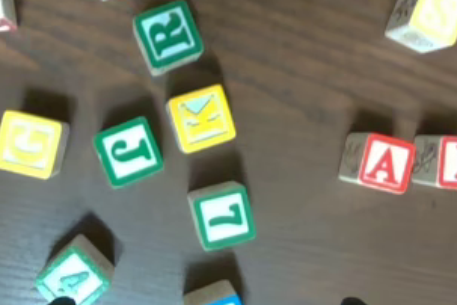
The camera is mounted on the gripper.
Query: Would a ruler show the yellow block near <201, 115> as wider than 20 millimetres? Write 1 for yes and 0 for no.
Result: 1
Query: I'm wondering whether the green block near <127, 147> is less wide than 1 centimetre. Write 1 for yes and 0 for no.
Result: 0
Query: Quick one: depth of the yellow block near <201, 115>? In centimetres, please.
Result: 26.1 centimetres
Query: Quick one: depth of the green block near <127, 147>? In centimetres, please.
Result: 25.7 centimetres
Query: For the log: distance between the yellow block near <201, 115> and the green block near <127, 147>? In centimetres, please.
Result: 4.2 centimetres
